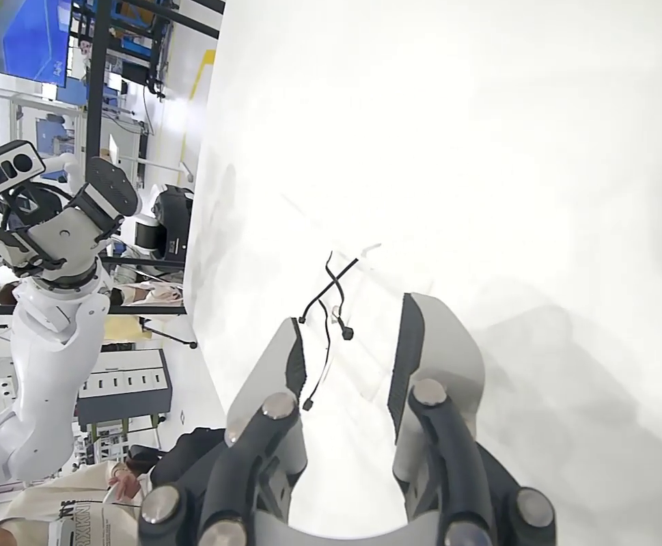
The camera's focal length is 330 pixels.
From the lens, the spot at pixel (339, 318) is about 21.7 centimeters away.
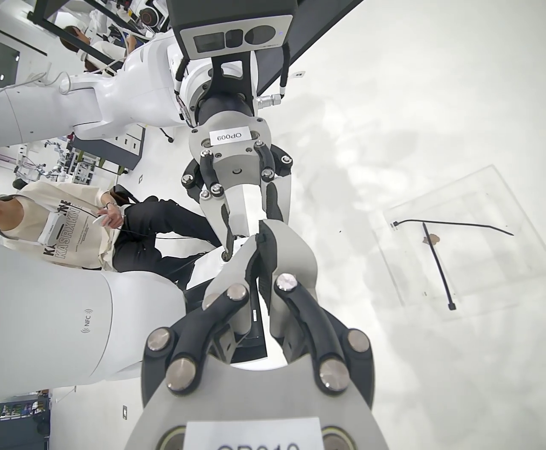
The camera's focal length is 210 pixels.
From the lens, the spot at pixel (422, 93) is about 23.6 centimeters away.
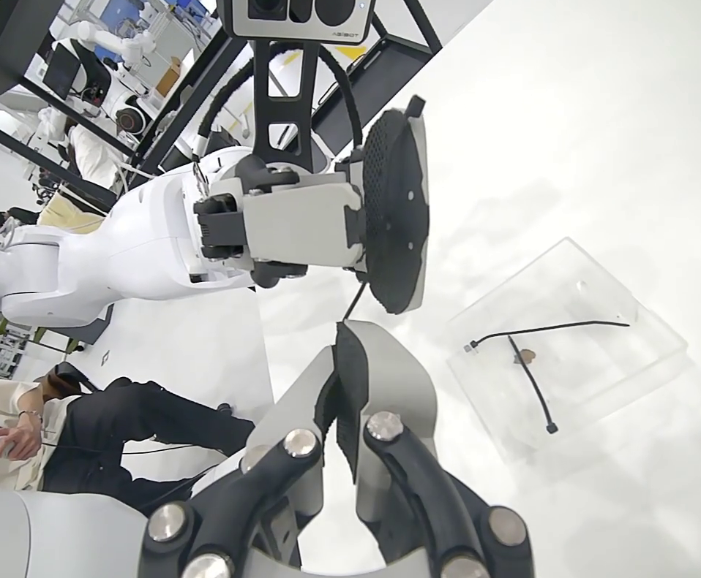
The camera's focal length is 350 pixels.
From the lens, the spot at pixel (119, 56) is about 204.6 centimeters away.
